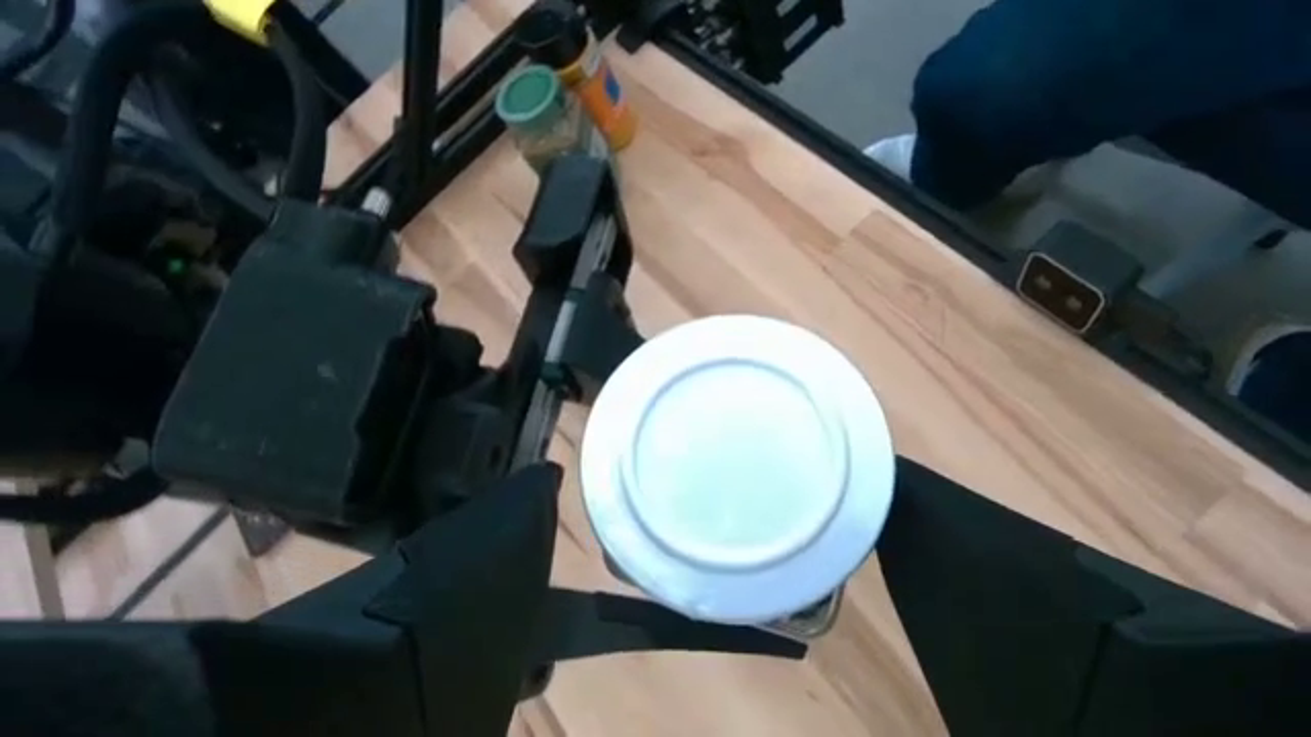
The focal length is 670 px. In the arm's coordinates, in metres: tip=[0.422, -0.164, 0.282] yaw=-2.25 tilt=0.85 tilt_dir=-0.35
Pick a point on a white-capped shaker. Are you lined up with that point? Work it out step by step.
White-capped shaker: at (738, 469)
Where the gripper would land if lowered vertically: (722, 491)
Error right in the image ≈ 0.007 m
Error up in the image ≈ -0.002 m
Image right, in the arm's axes = (cos(yaw), sin(yaw)) = (cos(-2.25), sin(-2.25)) = (-0.628, -0.778)
Image up, in the arm's axes = (-sin(yaw), cos(yaw)) = (0.778, -0.628)
Move = error right · image right + error up · image up = 0.007 · (-0.628, -0.778) + (-0.002) · (0.778, -0.628) = (-0.006, -0.004) m
Goal = tip + move = (0.422, -0.164) + (-0.006, -0.004) = (0.416, -0.168) m
Length of the move = √((-0.006)² + (-0.004)²) = 0.007 m
Lined up (within 0.02 m)? 0.007 < 0.02, so yes
